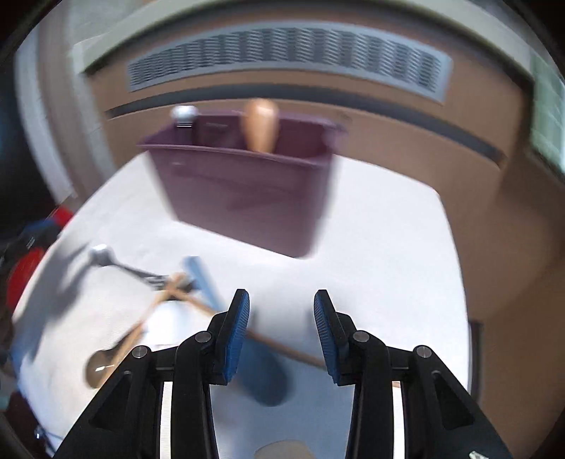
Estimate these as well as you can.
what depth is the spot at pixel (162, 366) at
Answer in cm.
6.4cm
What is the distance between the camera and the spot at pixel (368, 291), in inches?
7.2in
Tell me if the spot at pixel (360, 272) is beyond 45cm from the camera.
nope
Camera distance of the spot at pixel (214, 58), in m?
0.253m
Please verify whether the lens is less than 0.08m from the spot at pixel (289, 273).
nope
